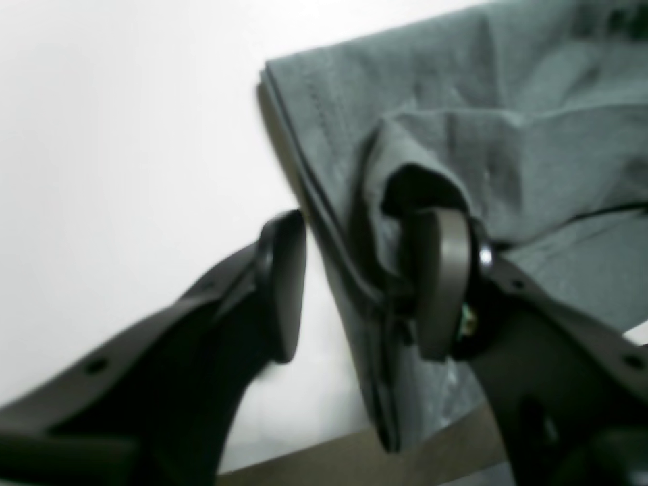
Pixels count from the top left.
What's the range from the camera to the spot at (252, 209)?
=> The estimated depth of the spot at (252, 209) from the camera is 124 mm.
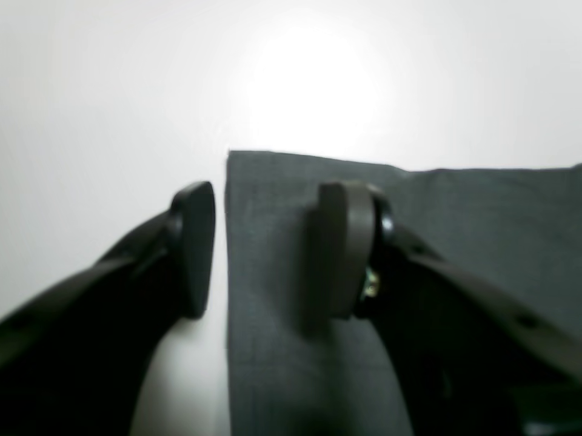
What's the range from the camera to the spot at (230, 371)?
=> The estimated depth of the spot at (230, 371) from the camera is 136 mm.
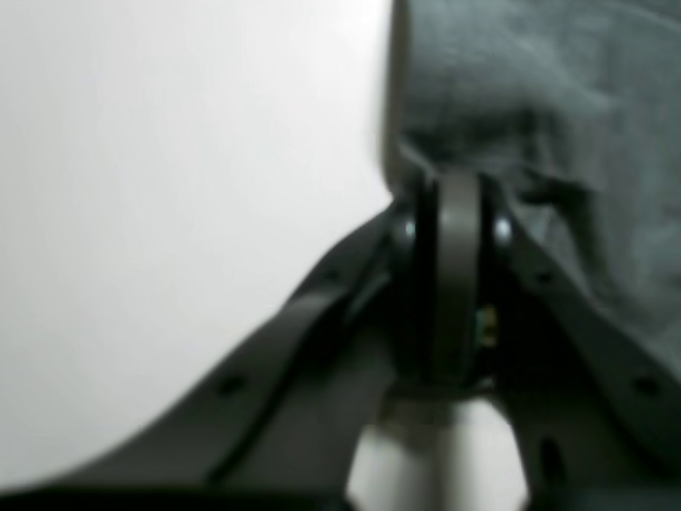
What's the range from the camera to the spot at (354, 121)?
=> The estimated depth of the spot at (354, 121) from the camera is 115 mm.
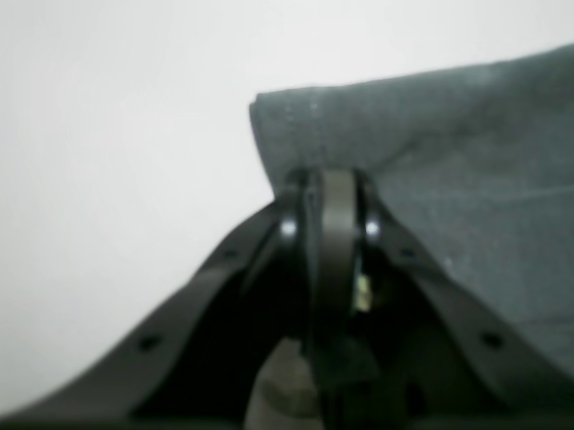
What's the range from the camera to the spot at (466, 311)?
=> The estimated depth of the spot at (466, 311) from the camera is 69 mm.
